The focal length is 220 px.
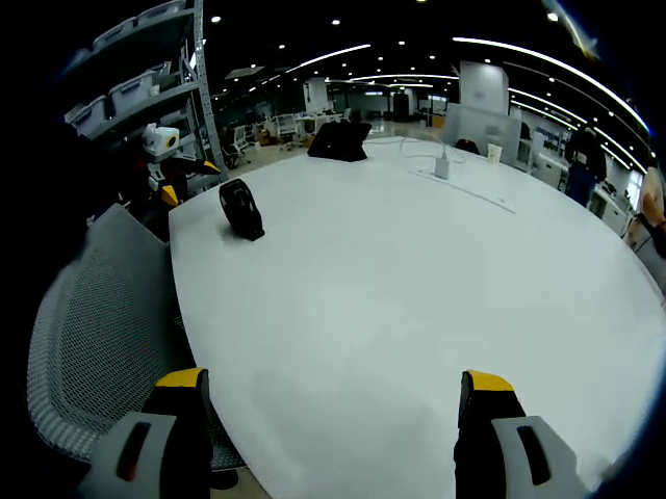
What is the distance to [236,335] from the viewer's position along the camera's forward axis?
0.201 metres

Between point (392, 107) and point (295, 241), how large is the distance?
19.866 feet

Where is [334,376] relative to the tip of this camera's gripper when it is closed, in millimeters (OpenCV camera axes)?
(-4, 31, 40)

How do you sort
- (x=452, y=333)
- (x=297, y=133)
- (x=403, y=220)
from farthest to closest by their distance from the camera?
(x=297, y=133) → (x=403, y=220) → (x=452, y=333)

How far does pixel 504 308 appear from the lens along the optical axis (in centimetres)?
19.0

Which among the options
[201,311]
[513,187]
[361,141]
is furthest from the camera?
[361,141]

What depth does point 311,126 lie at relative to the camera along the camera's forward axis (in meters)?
3.783

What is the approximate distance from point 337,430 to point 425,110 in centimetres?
616.6

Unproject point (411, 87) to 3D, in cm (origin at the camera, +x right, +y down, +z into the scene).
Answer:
(199.0, -457.8, 409.3)

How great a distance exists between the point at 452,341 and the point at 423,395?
0.060m

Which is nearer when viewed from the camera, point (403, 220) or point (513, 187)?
point (403, 220)

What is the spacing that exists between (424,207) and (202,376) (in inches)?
15.26

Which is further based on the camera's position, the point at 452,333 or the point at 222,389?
the point at 452,333

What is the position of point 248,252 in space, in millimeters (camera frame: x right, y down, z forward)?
(-126, -18, 304)

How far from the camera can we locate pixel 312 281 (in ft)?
0.816

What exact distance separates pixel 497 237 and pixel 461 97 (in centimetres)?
531.9

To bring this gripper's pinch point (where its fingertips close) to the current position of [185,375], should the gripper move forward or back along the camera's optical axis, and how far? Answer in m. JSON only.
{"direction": "back", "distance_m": 0.044}

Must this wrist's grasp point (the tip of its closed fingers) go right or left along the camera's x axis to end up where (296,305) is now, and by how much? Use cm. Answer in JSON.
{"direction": "left", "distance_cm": 4.4}

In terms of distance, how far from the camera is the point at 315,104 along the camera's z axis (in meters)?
4.722

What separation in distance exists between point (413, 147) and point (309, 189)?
1.783 ft

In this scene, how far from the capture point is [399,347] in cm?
17.9

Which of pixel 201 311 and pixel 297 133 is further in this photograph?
pixel 297 133

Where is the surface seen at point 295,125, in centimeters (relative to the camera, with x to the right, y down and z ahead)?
(-79.3, -278.7, 373.5)

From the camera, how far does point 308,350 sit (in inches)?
7.29

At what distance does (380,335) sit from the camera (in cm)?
19.1

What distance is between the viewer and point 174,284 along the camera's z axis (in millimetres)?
308

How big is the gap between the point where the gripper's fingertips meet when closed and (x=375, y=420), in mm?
62
